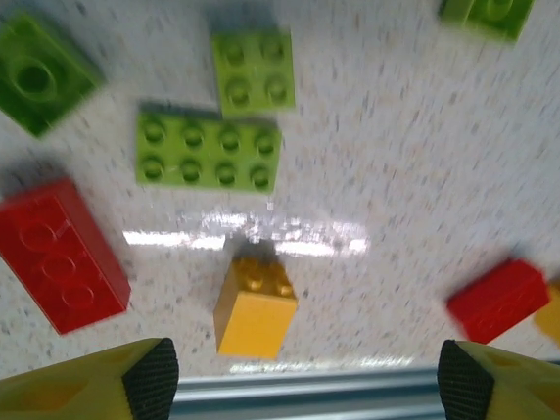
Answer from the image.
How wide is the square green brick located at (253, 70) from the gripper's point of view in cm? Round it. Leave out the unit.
3
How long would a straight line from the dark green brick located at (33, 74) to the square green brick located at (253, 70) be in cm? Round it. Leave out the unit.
8
